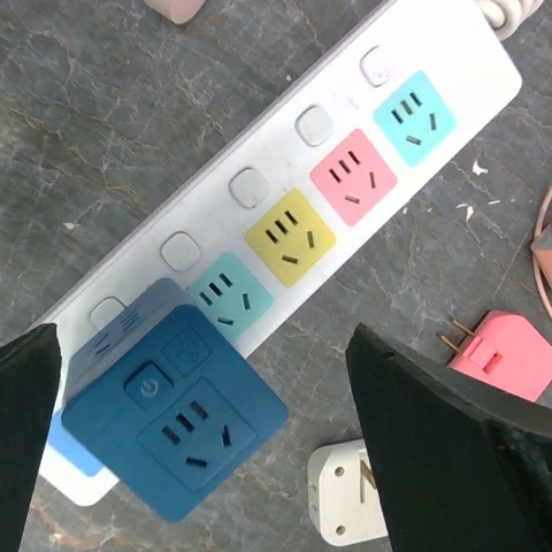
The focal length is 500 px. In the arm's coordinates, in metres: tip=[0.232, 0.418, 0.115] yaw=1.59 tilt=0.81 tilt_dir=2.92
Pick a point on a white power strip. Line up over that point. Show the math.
White power strip: at (263, 209)
Spot straight below the gripper: (193, 323)
Gap right in the image ≈ 0.045 m
Gap up in the image ≈ 0.039 m
Image right, in the arm's axes = (cos(yaw), sin(yaw)) = (cos(1.59), sin(1.59)) = (-0.019, 1.000)
Image up, in the arm's axes = (-sin(yaw), cos(yaw)) = (-1.000, -0.019)
Move = gap right × image right + gap up × image up = 0.045 × (-0.019, 1.000) + 0.039 × (-1.000, -0.019) = (-0.040, 0.044) m
Target = tip + move = (0.232, 0.418) + (-0.040, 0.044) = (0.192, 0.462) m
Distance to move = √((-0.040)² + 0.044²) = 0.059 m
Lined up before moving (within 0.02 m)? 0.059 ≥ 0.02, so no
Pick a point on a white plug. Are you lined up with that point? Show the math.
White plug: at (345, 499)
Spot straight below the gripper: (193, 323)
Gap right in the image ≈ 0.102 m
Gap up in the image ≈ -0.120 m
Image right, in the arm's axes = (cos(yaw), sin(yaw)) = (cos(1.59), sin(1.59)) = (-0.019, 1.000)
Image up, in the arm's axes = (-sin(yaw), cos(yaw)) = (-1.000, -0.019)
Move = gap right × image right + gap up × image up = 0.102 × (-0.019, 1.000) + (-0.120) × (-1.000, -0.019) = (0.118, 0.104) m
Target = tip + move = (0.232, 0.418) + (0.118, 0.104) = (0.350, 0.522) m
Distance to move = √(0.118² + 0.104²) = 0.157 m
Lined up (within 0.02 m)? 0.157 ≥ 0.02, so no
